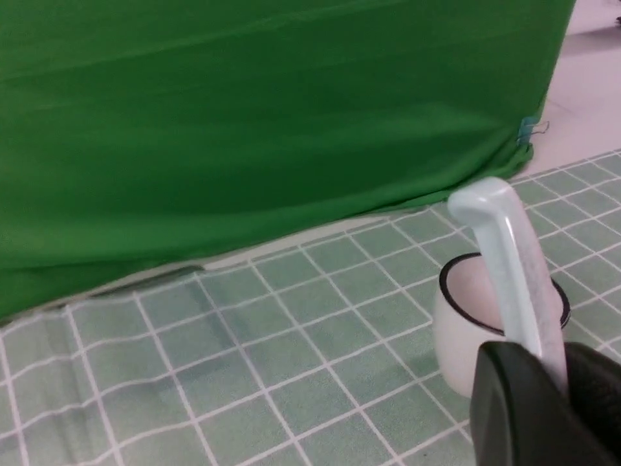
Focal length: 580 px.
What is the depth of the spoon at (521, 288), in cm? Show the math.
Physical size ≈ 3.9 cm
Edges: (474, 182), (566, 387)
Size in the image = √((566 − 474)² + (387 − 182)²) = 225 px
Distance = focal length × physical size / size in the image = 580 × 3.9 / 225 = 10.1 cm
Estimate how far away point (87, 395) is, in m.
0.36
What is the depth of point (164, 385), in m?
0.37
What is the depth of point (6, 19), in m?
0.33
